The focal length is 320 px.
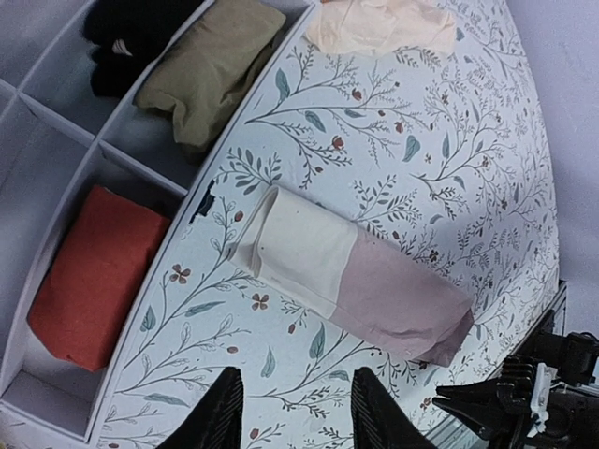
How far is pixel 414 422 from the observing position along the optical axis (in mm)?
315

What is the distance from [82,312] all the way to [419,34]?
13.99 inches

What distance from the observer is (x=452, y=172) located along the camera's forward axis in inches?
13.01

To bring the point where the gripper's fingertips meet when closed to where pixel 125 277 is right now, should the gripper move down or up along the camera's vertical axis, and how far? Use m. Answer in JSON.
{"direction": "up", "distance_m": 0.022}

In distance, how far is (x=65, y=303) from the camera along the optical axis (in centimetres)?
13.3

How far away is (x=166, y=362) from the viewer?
0.198m

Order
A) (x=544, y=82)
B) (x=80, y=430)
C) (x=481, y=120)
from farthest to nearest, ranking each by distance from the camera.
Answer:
(x=544, y=82) > (x=481, y=120) > (x=80, y=430)

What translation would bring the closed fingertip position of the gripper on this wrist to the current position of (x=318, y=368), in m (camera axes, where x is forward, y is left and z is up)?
(0.159, -0.019, -0.075)

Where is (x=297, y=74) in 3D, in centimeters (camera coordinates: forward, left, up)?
(24.3, 0.0, 11.9)

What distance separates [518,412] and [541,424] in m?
0.031

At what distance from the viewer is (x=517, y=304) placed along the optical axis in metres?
0.422

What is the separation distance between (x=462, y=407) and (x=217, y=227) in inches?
10.68

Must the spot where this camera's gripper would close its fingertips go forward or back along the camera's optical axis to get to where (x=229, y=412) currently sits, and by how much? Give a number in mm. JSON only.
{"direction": "back", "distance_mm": 19}

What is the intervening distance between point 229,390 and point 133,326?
9.6 cm

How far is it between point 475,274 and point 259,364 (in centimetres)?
28.8

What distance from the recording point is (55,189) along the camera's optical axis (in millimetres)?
161

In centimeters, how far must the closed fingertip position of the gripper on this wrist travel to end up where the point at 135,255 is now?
10.7

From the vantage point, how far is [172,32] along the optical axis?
0.482ft

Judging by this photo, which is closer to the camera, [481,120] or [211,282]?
[211,282]

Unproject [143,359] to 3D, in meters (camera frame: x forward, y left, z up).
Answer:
(0.191, 0.107, -0.097)

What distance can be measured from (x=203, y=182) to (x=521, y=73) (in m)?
0.608

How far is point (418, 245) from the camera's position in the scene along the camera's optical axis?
0.304 m

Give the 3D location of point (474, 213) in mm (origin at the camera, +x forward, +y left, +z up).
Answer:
(351, -218, 8)

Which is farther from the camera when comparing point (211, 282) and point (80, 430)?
point (211, 282)

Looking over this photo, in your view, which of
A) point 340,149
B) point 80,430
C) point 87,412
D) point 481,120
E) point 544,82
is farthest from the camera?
point 544,82

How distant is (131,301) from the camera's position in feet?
0.504

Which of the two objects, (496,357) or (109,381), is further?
(496,357)
